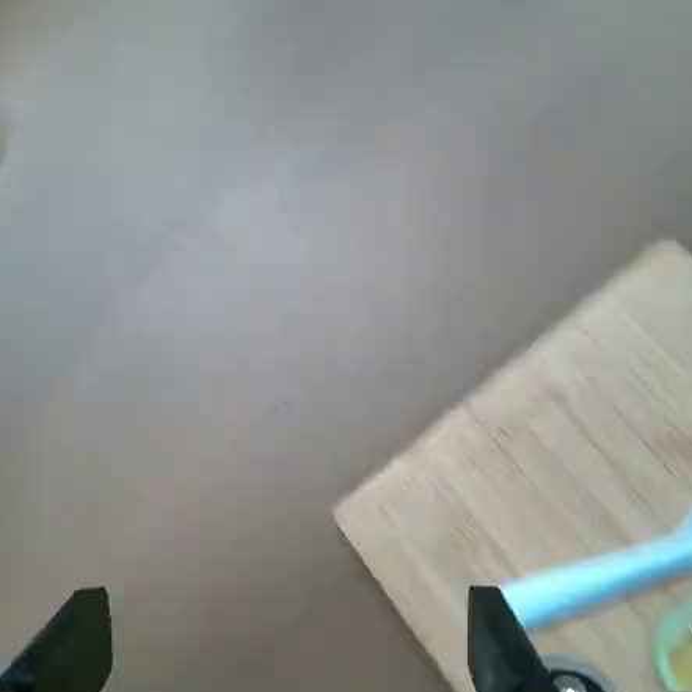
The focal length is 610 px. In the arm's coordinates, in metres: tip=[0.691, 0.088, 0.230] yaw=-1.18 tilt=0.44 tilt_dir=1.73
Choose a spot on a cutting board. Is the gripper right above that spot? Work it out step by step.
Cutting board: at (658, 400)
Spot straight below the gripper: (466, 467)
Error right in the picture ≈ 0.098 m
Error up in the picture ≈ 0.040 m
Picture right, in the arm's axes = (cos(yaw), sin(yaw)) = (cos(-1.18), sin(-1.18)) = (0.381, -0.925)
Picture up, in the arm's axes = (-sin(yaw), cos(yaw)) = (0.925, 0.381)
Move = error right · picture right + error up · picture up = 0.098 · (0.381, -0.925) + 0.040 · (0.925, 0.381) = (0.074, -0.075) m
New position = tip + move = (0.691, 0.088) + (0.074, -0.075) = (0.765, 0.013) m
Distance to move = √(0.074² + (-0.075)²) = 0.105 m
Lined up (within 0.02 m)? 0.105 ≥ 0.02, so no
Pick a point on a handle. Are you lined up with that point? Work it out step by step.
Handle: at (542, 597)
Spot straight below the gripper: (466, 467)
Error right in the picture ≈ 0.041 m
Error up in the picture ≈ -0.068 m
Picture right, in the arm's axes = (cos(yaw), sin(yaw)) = (cos(-1.18), sin(-1.18)) = (0.381, -0.925)
Picture up, in the arm's axes = (-sin(yaw), cos(yaw)) = (0.925, 0.381)
Move = error right · picture right + error up · picture up = 0.041 · (0.381, -0.925) + (-0.068) · (0.925, 0.381) = (-0.047, -0.064) m
New position = tip + move = (0.691, 0.088) + (-0.047, -0.064) = (0.644, 0.024) m
Distance to move = √((-0.047)² + (-0.064)²) = 0.079 m
Lined up (within 0.02 m)? 0.079 ≥ 0.02, so no
